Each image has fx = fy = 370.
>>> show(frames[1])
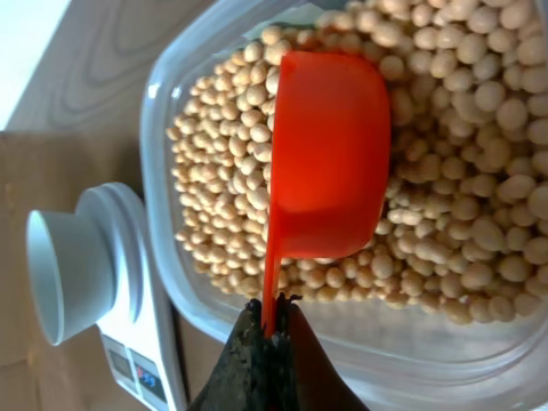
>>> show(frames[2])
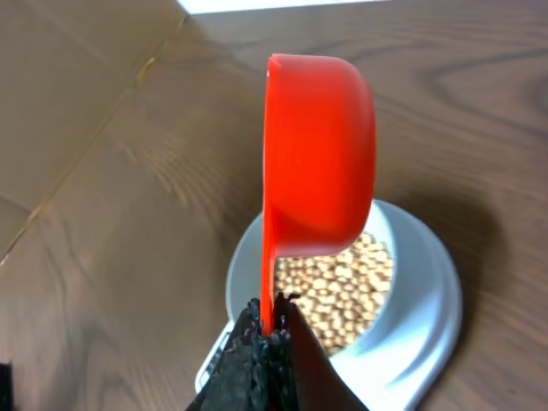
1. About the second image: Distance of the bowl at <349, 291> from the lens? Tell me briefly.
The range from the camera to the bowl at <349, 291> is 24.5 centimeters.
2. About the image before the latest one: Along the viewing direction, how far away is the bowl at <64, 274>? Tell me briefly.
The bowl at <64, 274> appears at a camera distance of 27.7 centimeters.
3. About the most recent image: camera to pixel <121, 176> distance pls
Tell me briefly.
The estimated depth of pixel <121, 176> from the camera is 66.6 centimeters.
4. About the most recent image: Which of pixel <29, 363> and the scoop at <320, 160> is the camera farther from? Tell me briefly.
Of pixel <29, 363> and the scoop at <320, 160>, the more remote from the camera is pixel <29, 363>.
